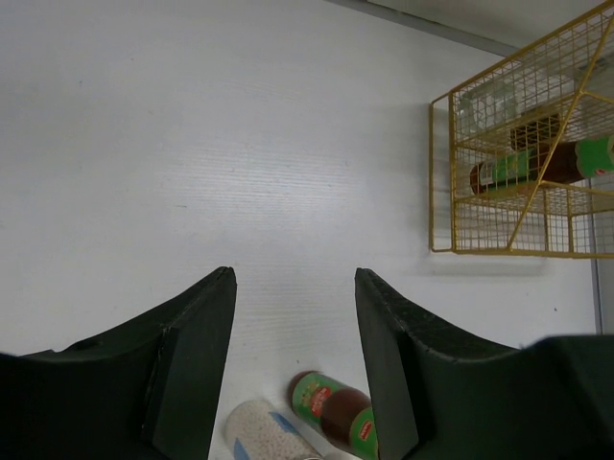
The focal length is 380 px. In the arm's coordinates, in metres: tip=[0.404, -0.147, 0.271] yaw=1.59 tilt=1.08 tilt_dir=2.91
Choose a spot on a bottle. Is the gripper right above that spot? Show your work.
Bottle: pixel (338, 409)
Where the gripper would land: (198, 282)
Error right in the image ≈ 0.113 m
Error up in the image ≈ -0.115 m
Image right, in the arm's axes = (cos(yaw), sin(yaw)) = (cos(1.59), sin(1.59)) = (-0.019, 1.000)
Image up, in the arm's axes = (-sin(yaw), cos(yaw)) = (-1.000, -0.019)
Move = error right × image right + error up × image up = 0.113 × (-0.019, 1.000) + (-0.115) × (-1.000, -0.019) = (0.113, 0.115) m
Goal = tip + move = (0.404, -0.147) + (0.113, 0.115) = (0.517, -0.032) m
Distance to move = √(0.113² + 0.115²) = 0.161 m
Lined up (within 0.02 m)? 0.161 ≥ 0.02, so no
